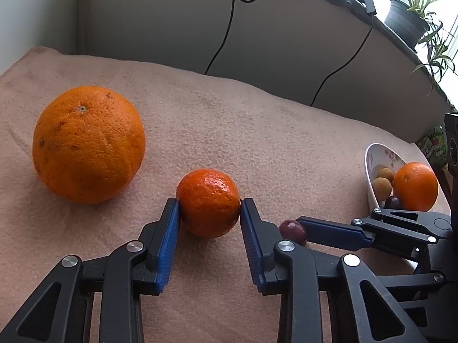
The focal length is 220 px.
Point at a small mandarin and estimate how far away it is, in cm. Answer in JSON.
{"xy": [208, 203], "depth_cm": 11.0}
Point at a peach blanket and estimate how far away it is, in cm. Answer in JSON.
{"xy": [251, 132], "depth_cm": 20.6}
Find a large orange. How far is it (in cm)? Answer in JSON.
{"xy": [88, 145], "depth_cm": 9.5}
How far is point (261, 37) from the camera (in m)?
0.344
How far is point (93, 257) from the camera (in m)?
0.099
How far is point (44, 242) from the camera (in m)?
0.091
